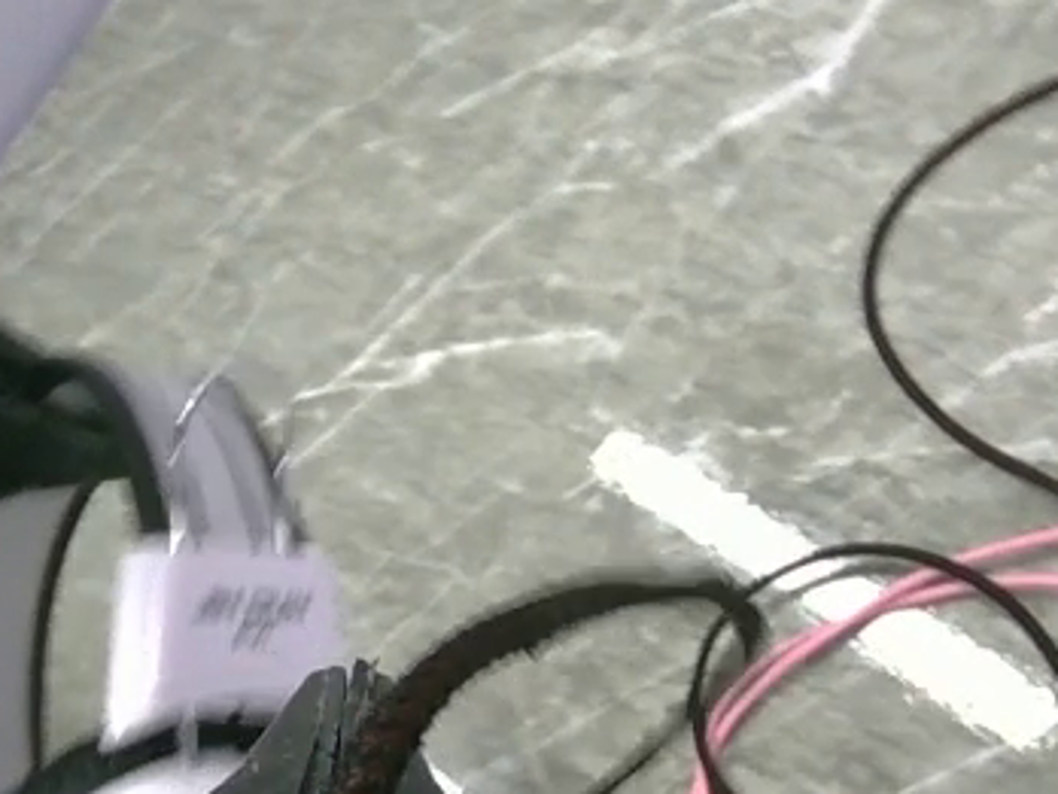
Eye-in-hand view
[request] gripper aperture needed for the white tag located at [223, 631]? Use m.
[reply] approx. 0.030 meters
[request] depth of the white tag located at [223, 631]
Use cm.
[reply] approx. 21.4 centimeters
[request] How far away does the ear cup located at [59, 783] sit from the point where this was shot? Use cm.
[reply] approx. 20.5 centimeters
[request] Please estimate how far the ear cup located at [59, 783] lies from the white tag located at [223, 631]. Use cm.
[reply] approx. 3.8 centimeters
